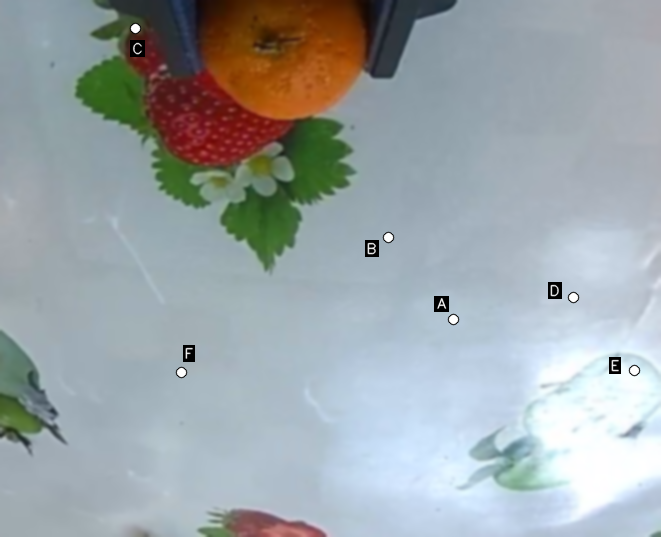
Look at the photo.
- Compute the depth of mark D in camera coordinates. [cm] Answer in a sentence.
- Mark D sits about 18.1 cm away.
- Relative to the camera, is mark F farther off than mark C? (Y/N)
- Y.
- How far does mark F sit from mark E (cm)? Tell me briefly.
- About 17.7 cm apart.
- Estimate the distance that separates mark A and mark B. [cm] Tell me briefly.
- Straight line: 4.0 cm.
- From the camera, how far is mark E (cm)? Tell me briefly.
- 20.1 cm from the camera.
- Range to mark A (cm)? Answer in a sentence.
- It's roughly 19.0 cm from the lens.
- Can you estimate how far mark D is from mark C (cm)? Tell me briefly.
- 15.9 cm
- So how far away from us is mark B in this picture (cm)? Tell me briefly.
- Somewhere near 17.3 cm.
